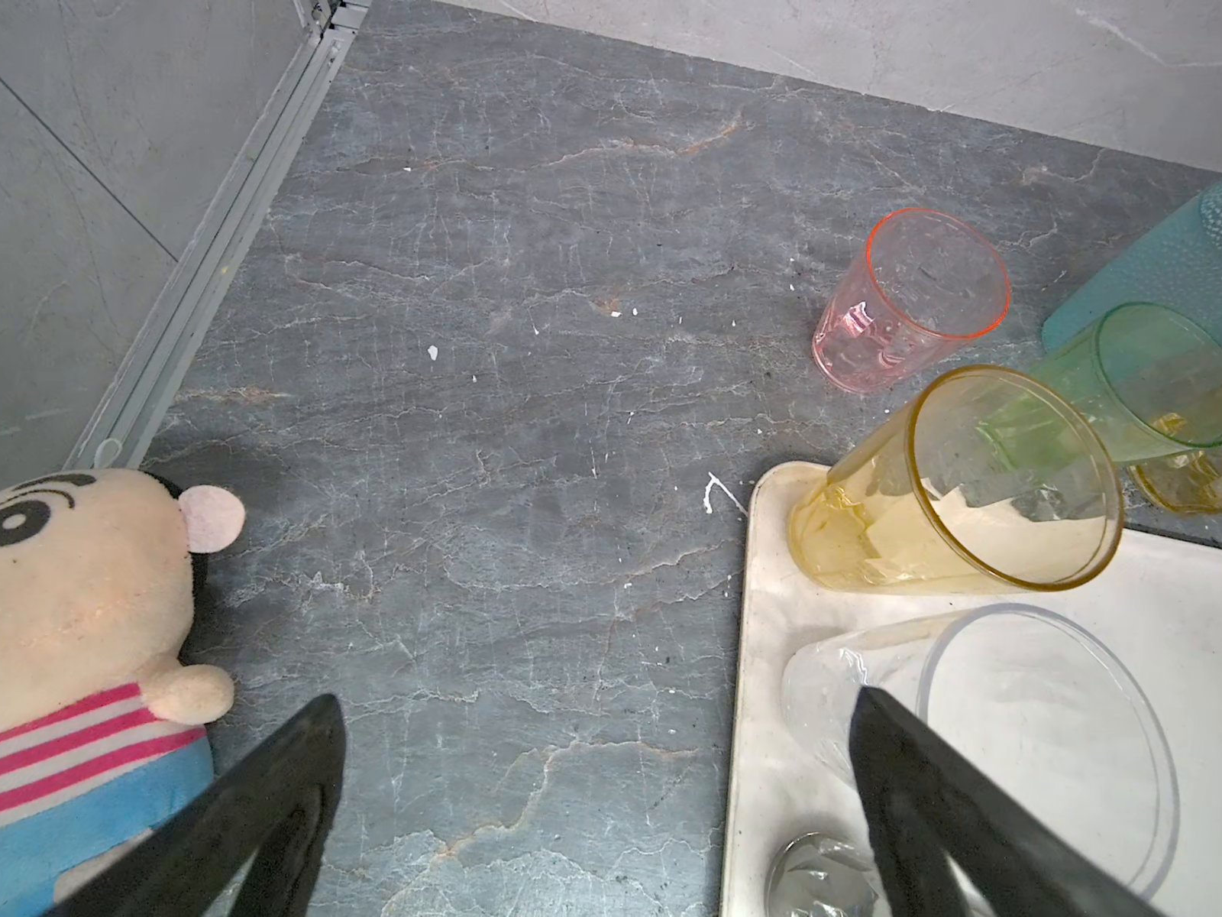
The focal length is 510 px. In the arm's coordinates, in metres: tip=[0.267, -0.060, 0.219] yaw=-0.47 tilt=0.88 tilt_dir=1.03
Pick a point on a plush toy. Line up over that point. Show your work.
Plush toy: at (33, 609)
Where the gripper would land: (568, 693)
Gap right in the picture ≈ -0.214 m
Gap up in the picture ≈ 0.031 m
Picture right, in the arm's axes = (cos(yaw), sin(yaw)) = (cos(-0.47), sin(-0.47)) = (0.892, -0.453)
Picture up, in the arm's axes = (-sin(yaw), cos(yaw)) = (0.453, 0.892)
Move = gap right * picture right + gap up * picture up = -0.214 * (0.892, -0.453) + 0.031 * (0.453, 0.892) = (-0.177, 0.125) m
Goal = tip + move = (0.267, -0.060) + (-0.177, 0.125) = (0.090, 0.065) m
Length of the move = sqrt((-0.177)^2 + 0.125^2) = 0.217 m
Already lined up (within 0.02 m)? 0.217 >= 0.02, so no
